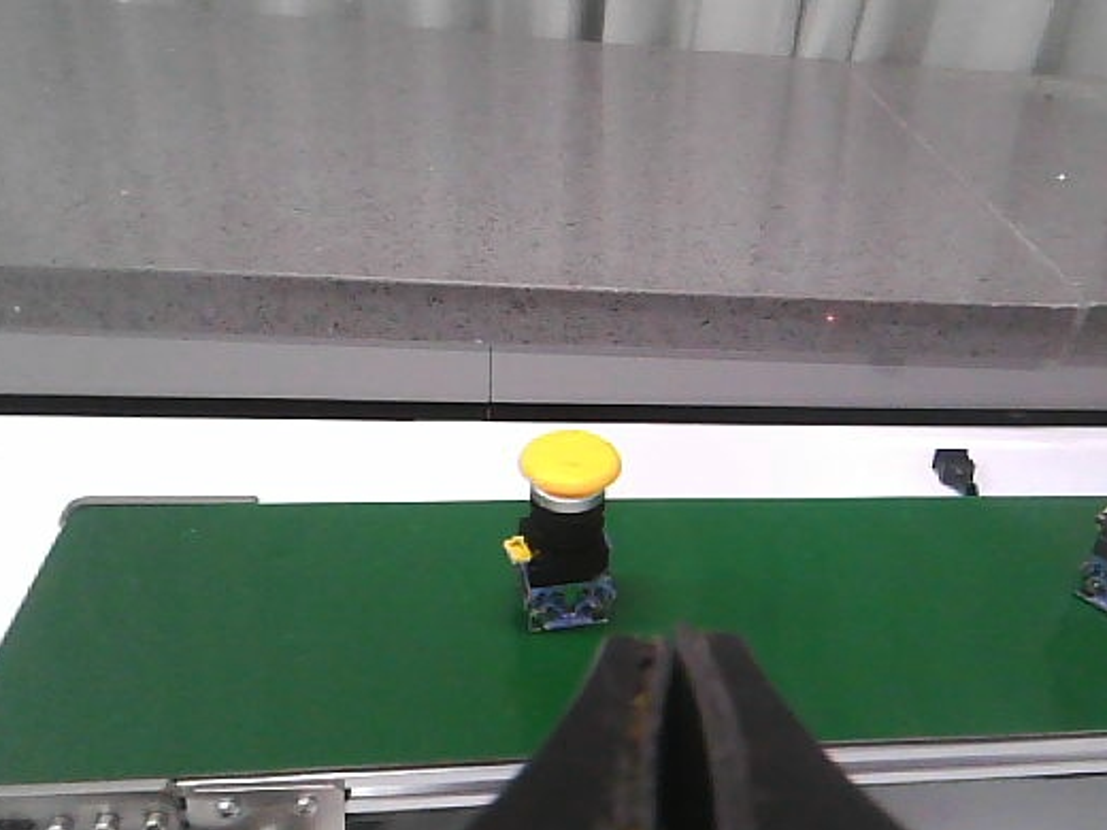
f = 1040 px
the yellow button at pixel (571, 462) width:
0.037 m
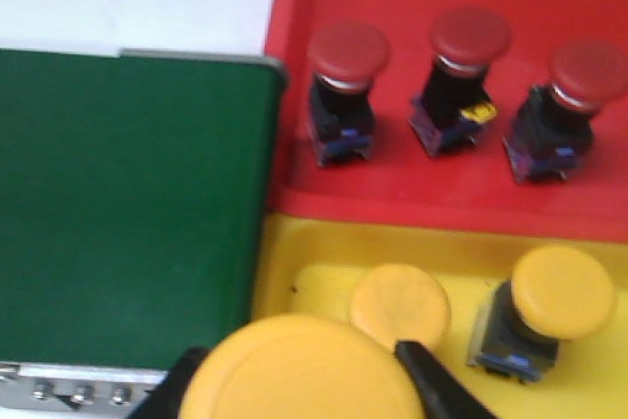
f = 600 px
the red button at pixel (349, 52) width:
0.037 m
